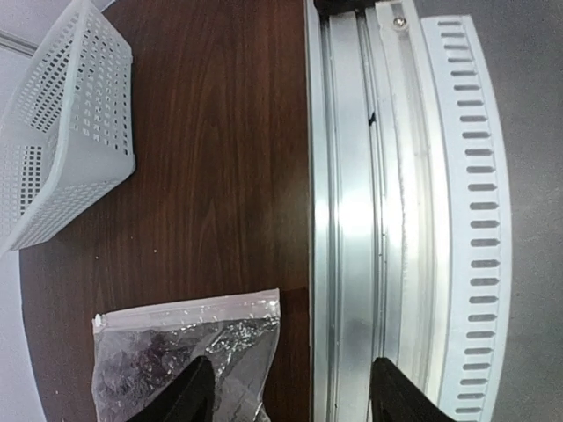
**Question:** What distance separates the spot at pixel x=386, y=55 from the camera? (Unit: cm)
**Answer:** 17.8 cm

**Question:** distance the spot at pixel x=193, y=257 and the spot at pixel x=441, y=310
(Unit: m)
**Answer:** 0.192 m

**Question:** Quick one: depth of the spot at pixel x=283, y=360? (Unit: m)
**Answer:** 0.200 m

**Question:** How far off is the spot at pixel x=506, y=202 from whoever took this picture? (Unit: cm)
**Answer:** 14.5 cm

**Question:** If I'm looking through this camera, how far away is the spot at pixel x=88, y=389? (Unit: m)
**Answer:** 0.328 m

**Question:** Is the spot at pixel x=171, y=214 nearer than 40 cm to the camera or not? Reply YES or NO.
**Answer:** YES

